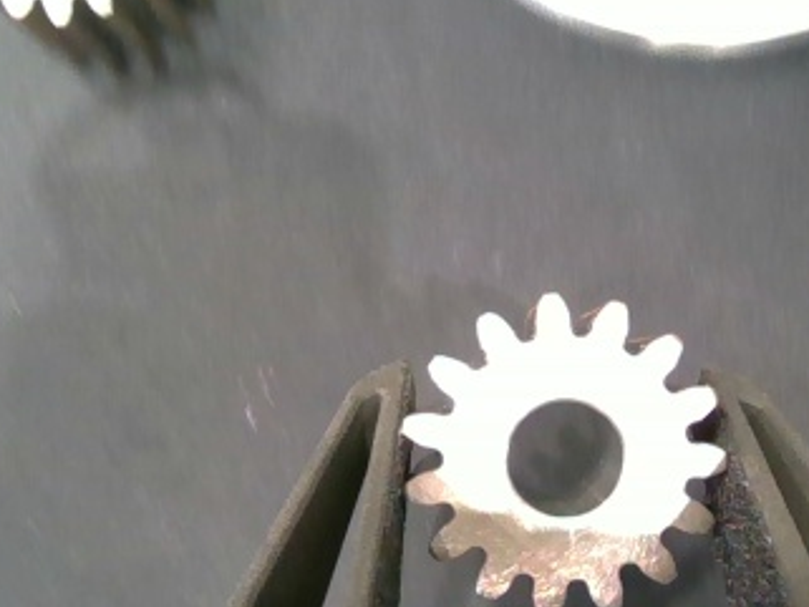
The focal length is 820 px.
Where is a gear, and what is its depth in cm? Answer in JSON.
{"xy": [565, 366], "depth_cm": 10.4}
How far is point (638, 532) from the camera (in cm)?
10.5
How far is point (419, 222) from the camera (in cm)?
16.6
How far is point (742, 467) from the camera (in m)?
0.098
